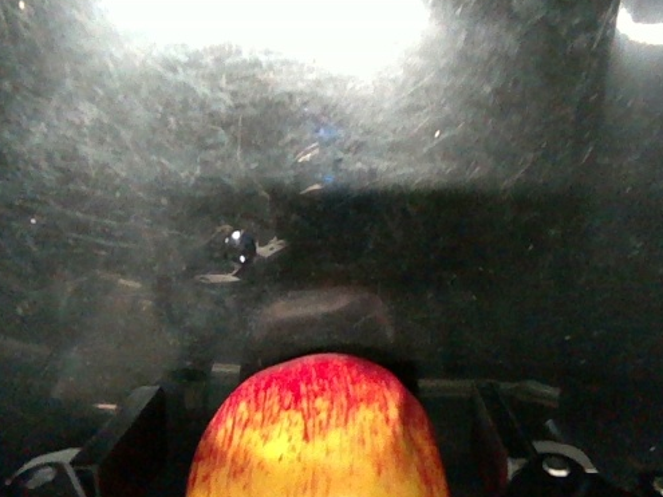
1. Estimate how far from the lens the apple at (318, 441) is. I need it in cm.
11.3 cm.
